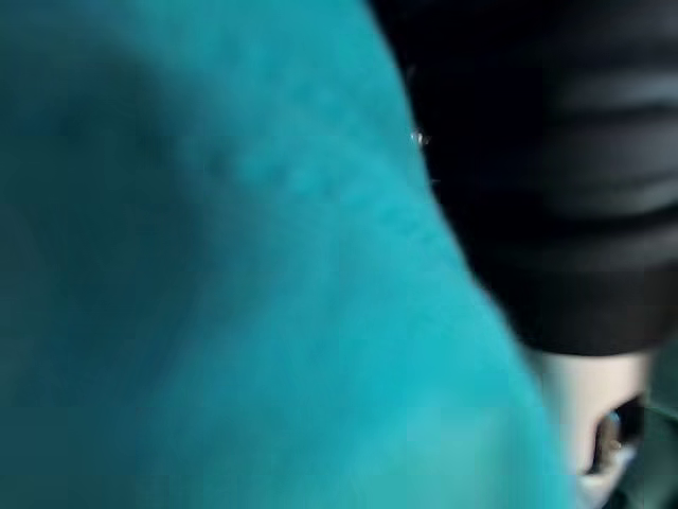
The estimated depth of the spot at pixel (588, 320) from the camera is 0.142 metres.
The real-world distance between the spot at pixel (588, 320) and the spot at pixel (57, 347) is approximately 0.172 metres.
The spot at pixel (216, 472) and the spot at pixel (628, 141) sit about 0.151 metres from each other.
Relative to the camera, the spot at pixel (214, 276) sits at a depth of 0.048 metres.
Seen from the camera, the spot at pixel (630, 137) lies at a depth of 0.113 metres.
